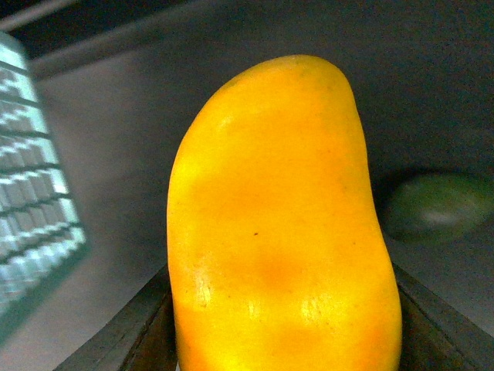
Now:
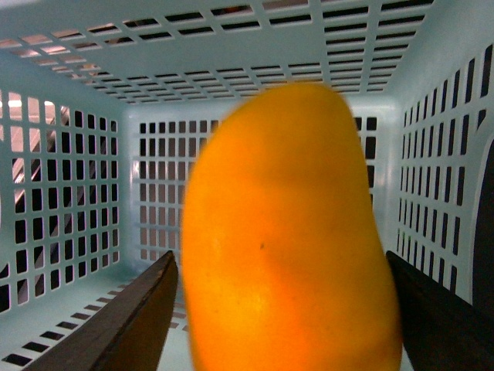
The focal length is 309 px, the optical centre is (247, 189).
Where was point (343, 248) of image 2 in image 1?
moved
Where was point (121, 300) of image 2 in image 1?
on the gripper
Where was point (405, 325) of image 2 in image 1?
on the gripper
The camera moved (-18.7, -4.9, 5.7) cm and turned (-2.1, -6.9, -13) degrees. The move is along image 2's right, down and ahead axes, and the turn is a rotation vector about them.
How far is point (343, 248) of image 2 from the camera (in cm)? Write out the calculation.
In image 1: it moved, so can't triangulate
Depth: about 7.3 cm
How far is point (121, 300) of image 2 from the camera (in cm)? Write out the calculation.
In image 1: it moves with the camera, so can't triangulate
Depth: about 7.5 cm
